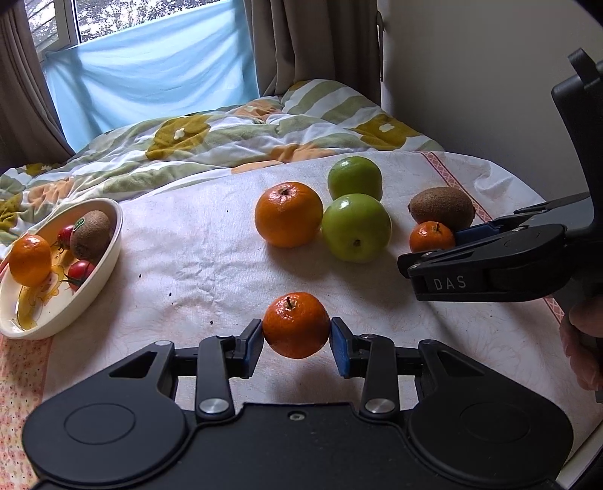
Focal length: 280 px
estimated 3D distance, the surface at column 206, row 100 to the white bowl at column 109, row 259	139 centimetres
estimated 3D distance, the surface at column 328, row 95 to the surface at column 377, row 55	46 centimetres
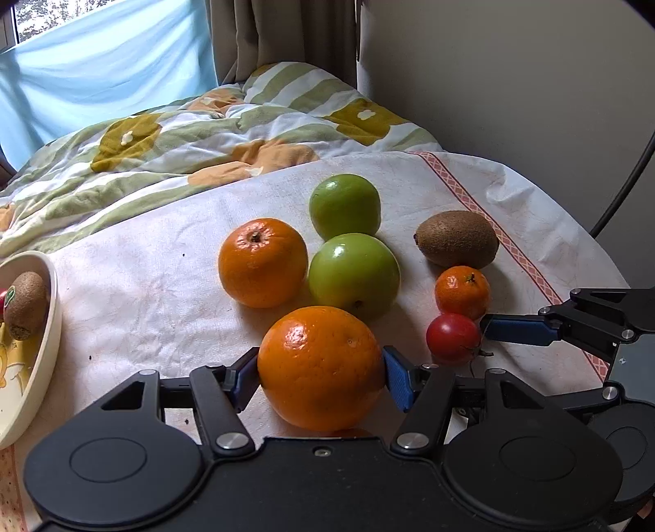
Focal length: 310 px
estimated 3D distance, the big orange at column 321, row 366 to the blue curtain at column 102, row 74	154 centimetres
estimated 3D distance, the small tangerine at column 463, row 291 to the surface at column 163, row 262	22 centimetres
